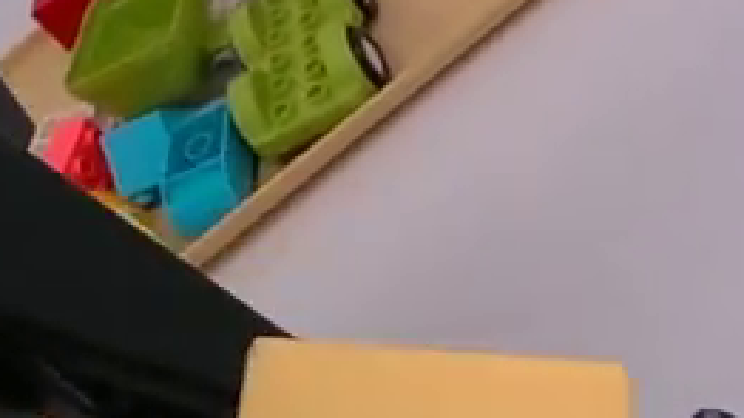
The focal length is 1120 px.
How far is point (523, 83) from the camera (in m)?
0.41
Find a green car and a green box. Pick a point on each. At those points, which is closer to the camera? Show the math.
Green car: at (305, 58), depth ≈ 44.9 cm
Green box: at (146, 41), depth ≈ 49.9 cm
Comparison: 44.9 < 49.9
Closer: green car
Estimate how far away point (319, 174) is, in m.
0.44
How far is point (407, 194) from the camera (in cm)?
40.2
